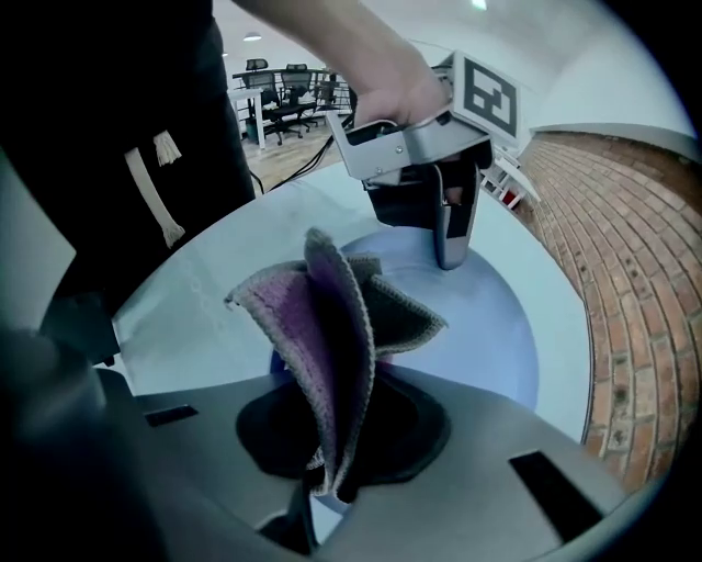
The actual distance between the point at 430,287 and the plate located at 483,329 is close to 7.8 centimetres.
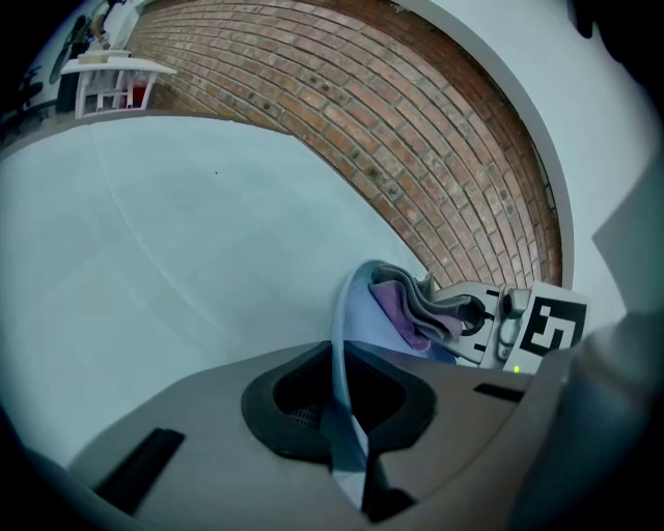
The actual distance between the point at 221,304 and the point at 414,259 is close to 57.4 centimetres.
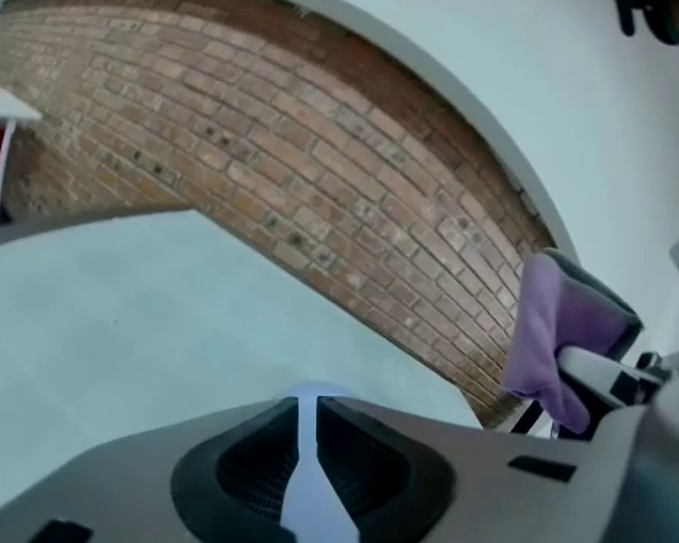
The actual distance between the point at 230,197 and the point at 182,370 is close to 53.9 centimetres.
